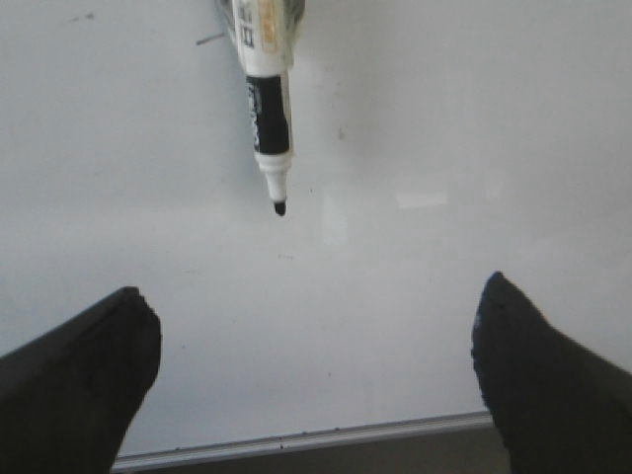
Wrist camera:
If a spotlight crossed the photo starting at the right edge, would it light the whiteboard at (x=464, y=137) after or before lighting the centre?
Before.

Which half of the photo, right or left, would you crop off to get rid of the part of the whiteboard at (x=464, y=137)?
Right.

